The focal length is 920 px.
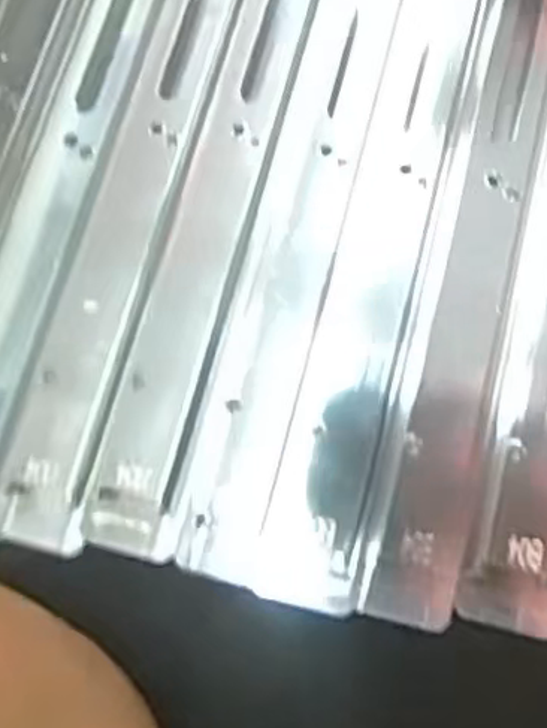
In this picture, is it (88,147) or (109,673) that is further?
(88,147)

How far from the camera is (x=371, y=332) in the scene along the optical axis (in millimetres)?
262

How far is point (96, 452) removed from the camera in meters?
0.263

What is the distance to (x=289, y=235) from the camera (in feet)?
0.885

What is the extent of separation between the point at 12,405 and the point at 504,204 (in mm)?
152

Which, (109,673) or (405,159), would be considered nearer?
(109,673)

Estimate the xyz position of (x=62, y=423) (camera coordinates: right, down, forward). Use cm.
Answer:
(-5.8, 1.5, 26.6)

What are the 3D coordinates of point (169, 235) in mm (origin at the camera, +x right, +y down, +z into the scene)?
(-31, -39, 275)

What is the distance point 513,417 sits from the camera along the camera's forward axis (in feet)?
0.825

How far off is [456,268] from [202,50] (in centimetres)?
10.7

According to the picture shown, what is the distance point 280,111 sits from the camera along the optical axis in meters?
0.276

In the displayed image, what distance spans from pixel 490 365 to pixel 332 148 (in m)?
0.080

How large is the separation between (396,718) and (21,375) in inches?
5.53

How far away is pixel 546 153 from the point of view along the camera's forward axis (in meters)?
0.261

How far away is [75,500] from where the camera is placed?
26.3 cm

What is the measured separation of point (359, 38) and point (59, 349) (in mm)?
133

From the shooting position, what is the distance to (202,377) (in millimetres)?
265

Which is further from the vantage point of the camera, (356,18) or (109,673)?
(356,18)

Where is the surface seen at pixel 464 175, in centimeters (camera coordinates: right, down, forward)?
(5.6, -5.6, 26.3)

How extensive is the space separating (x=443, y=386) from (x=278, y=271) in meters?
0.058

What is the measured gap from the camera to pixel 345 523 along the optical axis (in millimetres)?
248
